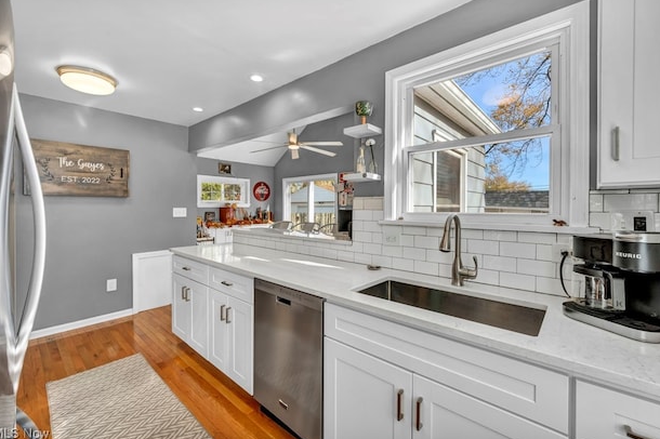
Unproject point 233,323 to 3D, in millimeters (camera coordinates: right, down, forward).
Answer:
(-657, 710, 2054)

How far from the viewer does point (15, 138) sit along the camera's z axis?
768 mm

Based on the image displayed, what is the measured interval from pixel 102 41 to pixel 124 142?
1794mm

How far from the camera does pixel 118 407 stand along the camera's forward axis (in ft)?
6.64

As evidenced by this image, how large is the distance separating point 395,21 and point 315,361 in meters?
2.01

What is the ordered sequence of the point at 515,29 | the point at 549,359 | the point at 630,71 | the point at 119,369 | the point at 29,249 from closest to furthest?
the point at 549,359, the point at 630,71, the point at 515,29, the point at 119,369, the point at 29,249

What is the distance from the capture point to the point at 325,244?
7.80ft

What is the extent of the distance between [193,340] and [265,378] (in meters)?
1.00

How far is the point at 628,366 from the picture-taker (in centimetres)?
77

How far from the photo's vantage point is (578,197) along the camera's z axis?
1305 millimetres

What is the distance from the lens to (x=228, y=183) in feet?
16.1

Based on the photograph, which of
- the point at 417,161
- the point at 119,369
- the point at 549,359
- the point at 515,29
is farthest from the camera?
the point at 119,369

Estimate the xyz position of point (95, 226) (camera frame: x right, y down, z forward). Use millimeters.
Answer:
(-2621, 77, 3400)

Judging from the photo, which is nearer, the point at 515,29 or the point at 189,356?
the point at 515,29

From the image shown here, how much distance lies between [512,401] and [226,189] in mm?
4677

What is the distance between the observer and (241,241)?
321 cm

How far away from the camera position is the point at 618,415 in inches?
29.8

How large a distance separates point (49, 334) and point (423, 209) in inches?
153

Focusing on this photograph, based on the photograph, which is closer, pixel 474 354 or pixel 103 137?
pixel 474 354

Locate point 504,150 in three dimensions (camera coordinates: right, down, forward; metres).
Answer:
(0.96, -0.38, 1.61)

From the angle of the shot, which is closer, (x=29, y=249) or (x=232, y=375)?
(x=232, y=375)

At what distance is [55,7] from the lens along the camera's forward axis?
1.71 m

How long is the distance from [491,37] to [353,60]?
3.11 feet
